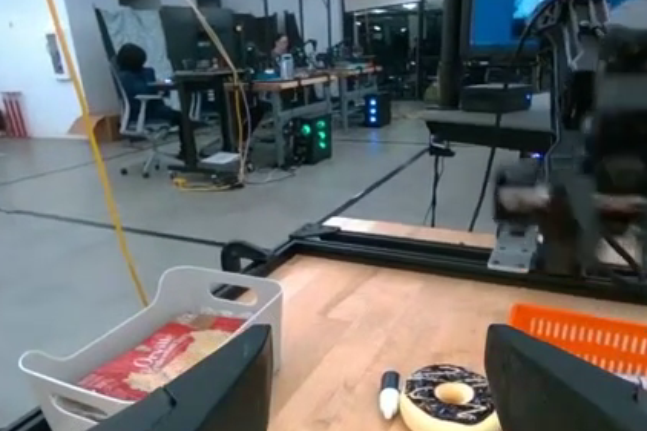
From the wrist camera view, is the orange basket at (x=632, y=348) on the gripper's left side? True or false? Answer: False
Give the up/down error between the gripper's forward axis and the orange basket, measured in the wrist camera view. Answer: 17.2 cm down
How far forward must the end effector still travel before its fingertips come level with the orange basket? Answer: 28.6 cm
